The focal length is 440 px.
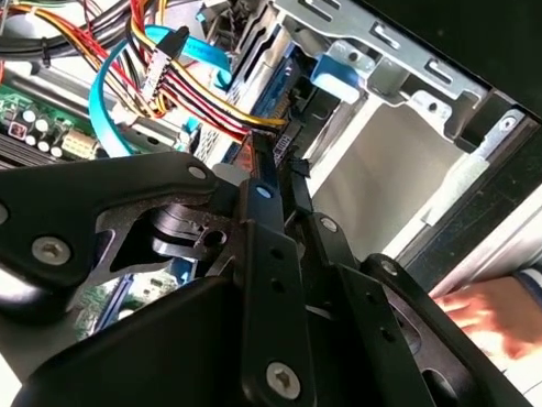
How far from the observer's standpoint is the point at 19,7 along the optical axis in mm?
216

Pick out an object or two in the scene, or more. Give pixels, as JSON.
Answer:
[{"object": "cables", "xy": [177, 78]}]

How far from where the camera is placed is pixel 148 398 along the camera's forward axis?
0.199 feet

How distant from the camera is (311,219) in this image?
12.8cm

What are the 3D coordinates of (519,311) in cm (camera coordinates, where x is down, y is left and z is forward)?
(9.8, -22.4, 40.9)

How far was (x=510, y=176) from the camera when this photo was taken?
16.0 cm

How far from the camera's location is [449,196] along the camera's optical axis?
0.555 feet

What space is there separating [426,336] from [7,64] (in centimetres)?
29.5

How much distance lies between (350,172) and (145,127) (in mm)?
148

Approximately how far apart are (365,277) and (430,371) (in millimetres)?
25

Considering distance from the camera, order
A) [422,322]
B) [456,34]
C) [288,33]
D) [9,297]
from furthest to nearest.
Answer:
[288,33]
[456,34]
[422,322]
[9,297]

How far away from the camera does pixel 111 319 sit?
0.391 metres

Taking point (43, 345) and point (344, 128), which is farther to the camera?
point (344, 128)

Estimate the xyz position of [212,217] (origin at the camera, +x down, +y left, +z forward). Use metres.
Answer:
(0.003, 0.015, 0.110)

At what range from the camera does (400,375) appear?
78mm

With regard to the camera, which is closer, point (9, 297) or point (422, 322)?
point (9, 297)

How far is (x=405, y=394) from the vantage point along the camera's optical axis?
0.243 feet

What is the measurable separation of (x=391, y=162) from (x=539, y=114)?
0.097 metres
